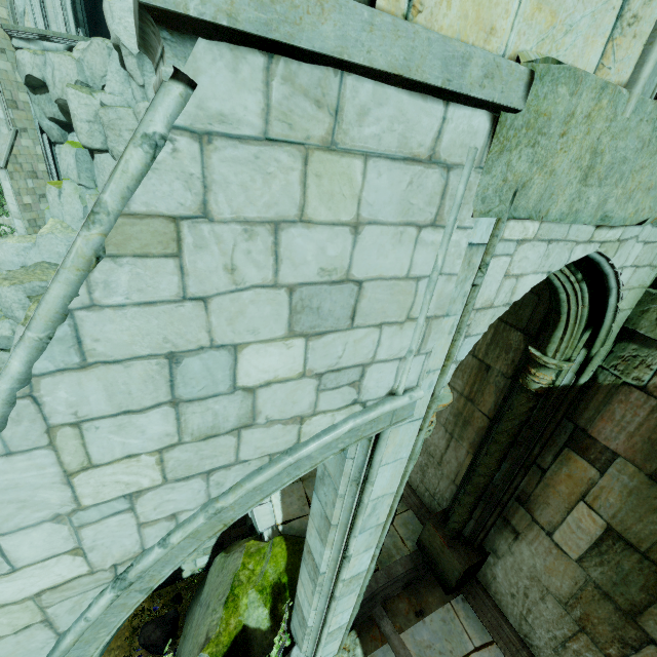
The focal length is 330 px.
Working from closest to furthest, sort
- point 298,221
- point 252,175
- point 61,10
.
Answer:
point 252,175 < point 298,221 < point 61,10

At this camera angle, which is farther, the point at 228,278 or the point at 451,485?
the point at 451,485

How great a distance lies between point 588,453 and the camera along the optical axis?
4473 millimetres

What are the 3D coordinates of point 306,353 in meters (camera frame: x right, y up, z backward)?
(-0.13, -0.14, -1.87)

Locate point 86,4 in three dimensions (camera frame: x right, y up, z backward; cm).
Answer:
(-1821, 2440, -2475)

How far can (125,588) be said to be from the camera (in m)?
2.08

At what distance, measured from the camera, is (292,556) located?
6.33 m

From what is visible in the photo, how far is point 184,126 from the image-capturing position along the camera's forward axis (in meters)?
1.12

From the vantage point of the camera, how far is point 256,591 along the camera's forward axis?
5.96 m

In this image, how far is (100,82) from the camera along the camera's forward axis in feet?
50.9

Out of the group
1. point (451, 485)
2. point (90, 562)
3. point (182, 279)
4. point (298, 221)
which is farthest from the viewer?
point (451, 485)

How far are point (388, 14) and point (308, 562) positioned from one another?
17.3ft

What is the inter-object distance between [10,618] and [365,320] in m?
2.66

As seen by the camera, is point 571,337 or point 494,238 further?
point 571,337

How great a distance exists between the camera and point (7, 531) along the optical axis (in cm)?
159

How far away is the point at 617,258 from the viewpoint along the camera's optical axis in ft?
9.78

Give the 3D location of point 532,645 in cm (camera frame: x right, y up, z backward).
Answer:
(347, -539, -559)

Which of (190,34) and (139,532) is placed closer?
(190,34)

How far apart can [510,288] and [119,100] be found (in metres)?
19.5

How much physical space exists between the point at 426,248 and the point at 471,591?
7.53 metres

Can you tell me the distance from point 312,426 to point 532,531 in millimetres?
5338

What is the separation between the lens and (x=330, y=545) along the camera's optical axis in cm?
369

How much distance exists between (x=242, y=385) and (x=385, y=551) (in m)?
6.90
